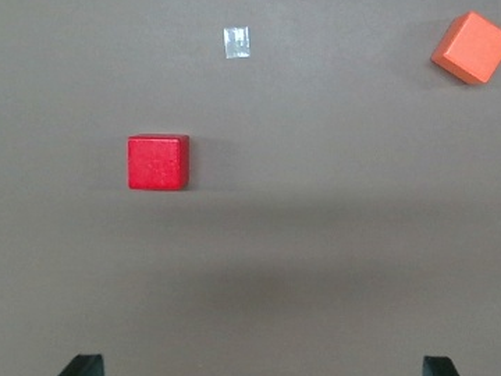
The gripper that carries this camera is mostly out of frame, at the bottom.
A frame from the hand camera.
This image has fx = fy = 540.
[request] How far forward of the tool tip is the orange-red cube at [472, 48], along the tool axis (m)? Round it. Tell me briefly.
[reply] Estimated 0.35m.
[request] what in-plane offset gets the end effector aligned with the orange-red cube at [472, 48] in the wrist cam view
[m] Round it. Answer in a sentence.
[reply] 0.17m to the right and 0.14m up should do it.
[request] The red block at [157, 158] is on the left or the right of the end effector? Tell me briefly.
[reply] Left!
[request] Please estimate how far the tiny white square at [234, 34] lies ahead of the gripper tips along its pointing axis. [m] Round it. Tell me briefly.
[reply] 0.39m.
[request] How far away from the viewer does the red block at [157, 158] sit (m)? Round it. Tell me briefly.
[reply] Close to 0.50m.
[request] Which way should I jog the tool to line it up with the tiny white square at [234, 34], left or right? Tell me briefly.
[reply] Left, judging by the image.
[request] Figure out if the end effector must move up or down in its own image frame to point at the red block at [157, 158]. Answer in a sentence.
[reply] It's up.
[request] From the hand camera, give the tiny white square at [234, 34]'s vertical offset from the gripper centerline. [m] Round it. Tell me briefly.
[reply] Roughly 0.16m up.
